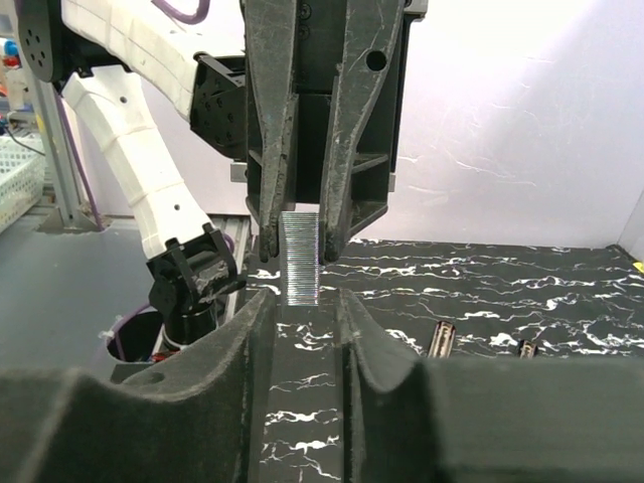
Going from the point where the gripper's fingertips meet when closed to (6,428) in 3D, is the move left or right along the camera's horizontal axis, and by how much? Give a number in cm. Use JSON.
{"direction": "left", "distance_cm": 1.6}

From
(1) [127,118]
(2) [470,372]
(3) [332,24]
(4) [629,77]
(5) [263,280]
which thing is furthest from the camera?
(4) [629,77]

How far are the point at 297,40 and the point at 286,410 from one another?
393 mm

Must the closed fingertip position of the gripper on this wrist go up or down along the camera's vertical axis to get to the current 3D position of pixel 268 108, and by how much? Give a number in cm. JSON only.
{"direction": "up", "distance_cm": 6.7}

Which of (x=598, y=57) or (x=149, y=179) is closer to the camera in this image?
(x=149, y=179)

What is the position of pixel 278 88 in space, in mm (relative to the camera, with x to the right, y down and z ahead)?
(-16, -56, 161)

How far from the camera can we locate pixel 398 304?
2.101 feet

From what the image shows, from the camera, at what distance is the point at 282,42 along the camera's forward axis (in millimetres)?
167

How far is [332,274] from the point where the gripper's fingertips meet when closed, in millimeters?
543

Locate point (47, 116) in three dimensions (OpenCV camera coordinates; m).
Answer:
(-0.416, -0.190, 0.661)

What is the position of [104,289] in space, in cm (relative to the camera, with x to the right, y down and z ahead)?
(-30.7, 6.7, 61.5)

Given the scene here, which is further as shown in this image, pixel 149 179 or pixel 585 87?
pixel 585 87

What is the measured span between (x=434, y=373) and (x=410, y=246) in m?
0.766

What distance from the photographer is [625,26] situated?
0.670 meters

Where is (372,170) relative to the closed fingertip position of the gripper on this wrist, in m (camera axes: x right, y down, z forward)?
(0.029, -0.051, 0.048)

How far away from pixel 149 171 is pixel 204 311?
6.34 inches

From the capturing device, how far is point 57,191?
72.2 cm

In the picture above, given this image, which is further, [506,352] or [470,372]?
[506,352]

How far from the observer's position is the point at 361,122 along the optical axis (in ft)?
0.511

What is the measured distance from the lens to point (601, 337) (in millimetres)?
613

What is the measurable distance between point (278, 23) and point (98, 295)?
0.547 meters

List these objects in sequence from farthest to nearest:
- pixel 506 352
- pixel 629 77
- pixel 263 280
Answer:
pixel 629 77, pixel 263 280, pixel 506 352

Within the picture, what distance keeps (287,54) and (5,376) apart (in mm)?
155

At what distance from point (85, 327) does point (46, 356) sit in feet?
0.181

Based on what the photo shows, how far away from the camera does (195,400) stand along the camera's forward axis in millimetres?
60

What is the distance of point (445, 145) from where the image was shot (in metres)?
0.755

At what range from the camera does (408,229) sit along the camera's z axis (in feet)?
2.682
